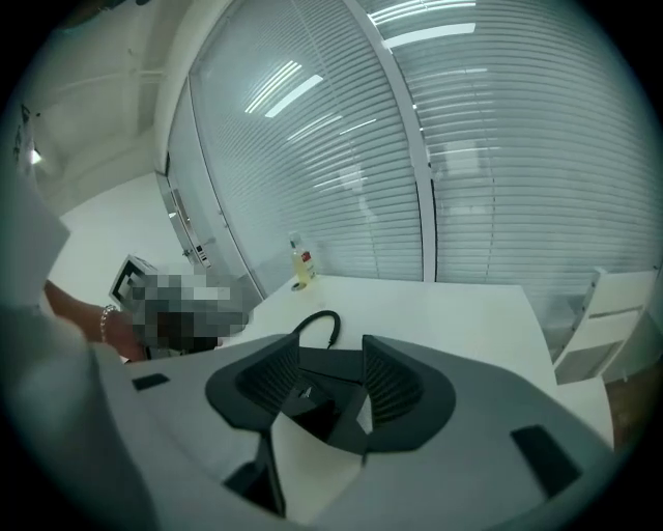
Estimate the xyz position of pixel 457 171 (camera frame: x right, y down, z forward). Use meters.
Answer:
(0.290, -0.210, 0.275)

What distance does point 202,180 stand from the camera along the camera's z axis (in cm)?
84.7

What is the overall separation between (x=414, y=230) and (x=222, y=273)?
177.4 cm

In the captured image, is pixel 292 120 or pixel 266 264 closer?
pixel 292 120

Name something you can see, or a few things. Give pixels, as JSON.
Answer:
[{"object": "telephone", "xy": [328, 364]}]

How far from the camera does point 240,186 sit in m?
0.680

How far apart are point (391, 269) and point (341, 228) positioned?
21.6 centimetres

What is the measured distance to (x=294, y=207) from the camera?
584 mm

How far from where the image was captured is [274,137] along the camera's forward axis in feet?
1.533

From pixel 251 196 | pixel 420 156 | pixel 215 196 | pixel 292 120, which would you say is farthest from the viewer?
pixel 215 196

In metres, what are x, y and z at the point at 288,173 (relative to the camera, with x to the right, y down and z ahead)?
(-0.160, -0.324, 0.518)

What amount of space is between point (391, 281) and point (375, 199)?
0.249m

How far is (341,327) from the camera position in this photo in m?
0.361

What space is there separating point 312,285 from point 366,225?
288 mm

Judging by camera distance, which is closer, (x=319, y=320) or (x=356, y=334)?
(x=356, y=334)

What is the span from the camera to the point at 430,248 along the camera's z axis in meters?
0.363

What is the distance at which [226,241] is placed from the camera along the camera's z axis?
1.022 metres

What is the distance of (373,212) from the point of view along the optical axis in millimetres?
442
